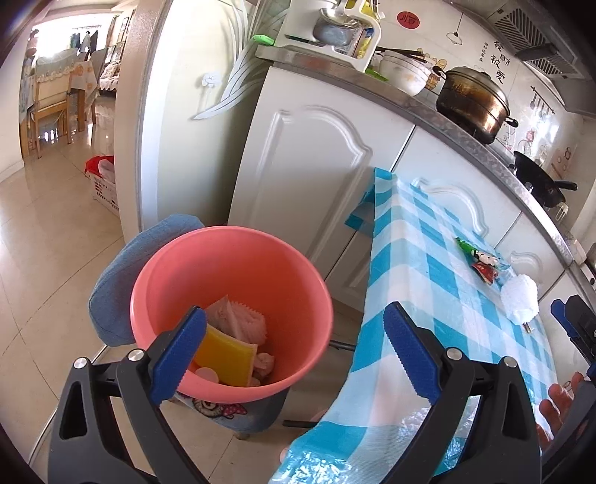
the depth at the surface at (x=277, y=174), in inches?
roughly 25.2 in
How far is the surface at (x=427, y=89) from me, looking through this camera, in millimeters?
roughly 718 mm
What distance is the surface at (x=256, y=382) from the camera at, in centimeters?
roughly 33.2 cm
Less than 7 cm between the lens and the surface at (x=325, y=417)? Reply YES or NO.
NO
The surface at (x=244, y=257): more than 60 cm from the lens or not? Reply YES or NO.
NO
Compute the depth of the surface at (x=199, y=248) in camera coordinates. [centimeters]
roughly 28.3 cm
